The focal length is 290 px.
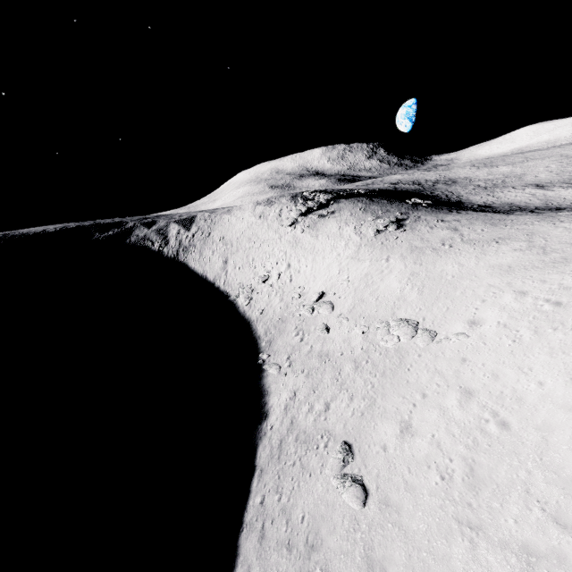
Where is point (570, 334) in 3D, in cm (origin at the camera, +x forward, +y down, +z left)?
(1285, 219, -1279)

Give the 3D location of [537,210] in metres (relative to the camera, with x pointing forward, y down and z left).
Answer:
(32.06, -8.47, -28.20)

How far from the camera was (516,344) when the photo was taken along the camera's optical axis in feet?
46.8

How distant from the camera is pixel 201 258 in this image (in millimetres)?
42625

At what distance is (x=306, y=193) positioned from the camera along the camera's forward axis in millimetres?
47125

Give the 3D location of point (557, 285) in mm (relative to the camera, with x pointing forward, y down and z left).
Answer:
(16203, -25, -15368)

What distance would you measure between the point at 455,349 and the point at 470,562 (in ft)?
33.8

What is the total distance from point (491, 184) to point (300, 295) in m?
49.7

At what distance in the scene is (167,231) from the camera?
48.1 meters

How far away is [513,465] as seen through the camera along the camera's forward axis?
384 inches

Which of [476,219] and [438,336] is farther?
[476,219]

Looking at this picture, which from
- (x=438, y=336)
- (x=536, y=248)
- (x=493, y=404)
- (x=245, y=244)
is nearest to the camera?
(x=493, y=404)

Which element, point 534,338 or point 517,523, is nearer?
point 517,523

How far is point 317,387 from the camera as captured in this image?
19.4 meters

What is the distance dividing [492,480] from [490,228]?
81.4 feet

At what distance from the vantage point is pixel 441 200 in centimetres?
4625

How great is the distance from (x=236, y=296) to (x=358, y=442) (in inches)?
985

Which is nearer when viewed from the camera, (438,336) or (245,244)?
(438,336)

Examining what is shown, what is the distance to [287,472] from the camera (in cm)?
1385

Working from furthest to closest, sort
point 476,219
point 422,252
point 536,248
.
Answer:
point 476,219 → point 422,252 → point 536,248

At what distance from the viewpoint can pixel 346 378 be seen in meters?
18.9

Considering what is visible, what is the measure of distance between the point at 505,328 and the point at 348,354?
31.6ft

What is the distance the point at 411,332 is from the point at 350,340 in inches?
186
